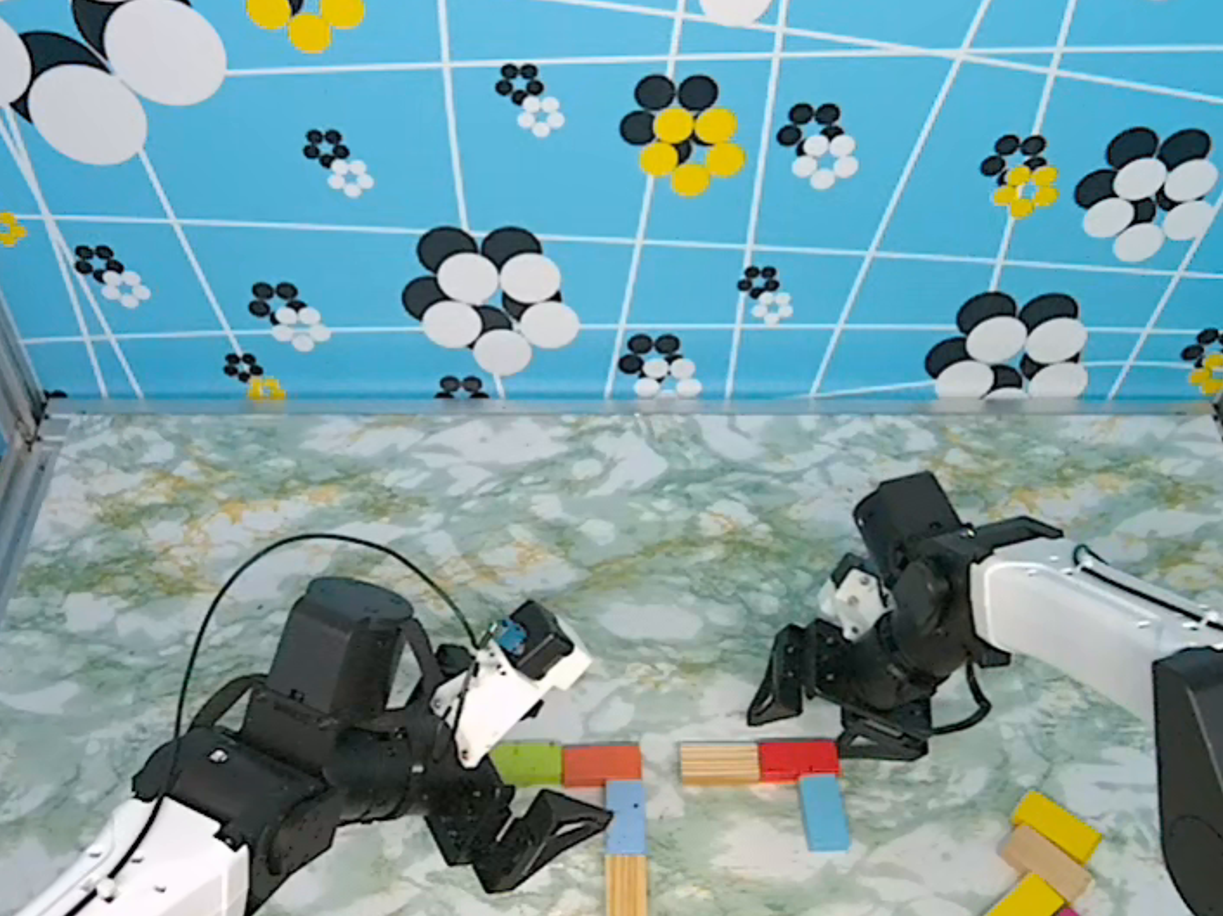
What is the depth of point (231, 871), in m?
0.56
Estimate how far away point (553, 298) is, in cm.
118.1
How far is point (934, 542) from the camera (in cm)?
77.7
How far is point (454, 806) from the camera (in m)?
0.71
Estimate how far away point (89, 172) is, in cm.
106.7
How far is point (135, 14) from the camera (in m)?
0.96
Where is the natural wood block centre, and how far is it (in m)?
(705, 764), 0.981 m
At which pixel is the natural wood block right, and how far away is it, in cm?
(1054, 866), 91.9 cm
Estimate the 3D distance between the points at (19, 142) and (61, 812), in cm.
54.3
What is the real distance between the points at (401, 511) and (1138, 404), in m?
0.71
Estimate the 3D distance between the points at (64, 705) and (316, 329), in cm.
41.5
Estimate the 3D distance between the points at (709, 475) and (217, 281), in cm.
48.6
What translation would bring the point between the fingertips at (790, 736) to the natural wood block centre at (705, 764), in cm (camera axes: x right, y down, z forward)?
-6.6, 2.1, -0.2
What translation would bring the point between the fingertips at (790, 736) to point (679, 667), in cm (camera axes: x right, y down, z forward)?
-8.0, -4.7, 6.0
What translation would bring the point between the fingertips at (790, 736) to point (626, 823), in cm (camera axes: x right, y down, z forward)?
-12.9, 5.8, -3.5
